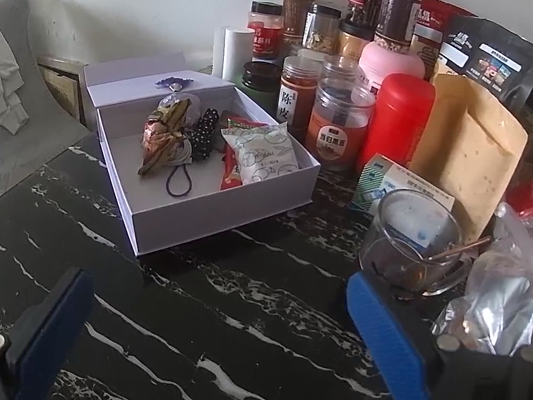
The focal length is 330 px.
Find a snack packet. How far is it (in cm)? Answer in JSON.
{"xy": [260, 154], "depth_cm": 38.5}
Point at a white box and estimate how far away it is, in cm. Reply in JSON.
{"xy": [222, 214], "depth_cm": 35.1}
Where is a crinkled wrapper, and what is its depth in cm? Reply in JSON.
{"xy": [162, 137], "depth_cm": 38.6}
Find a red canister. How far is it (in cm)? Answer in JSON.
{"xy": [399, 121], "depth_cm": 36.9}
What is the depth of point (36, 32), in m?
1.014
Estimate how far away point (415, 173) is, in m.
0.378
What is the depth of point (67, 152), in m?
0.464
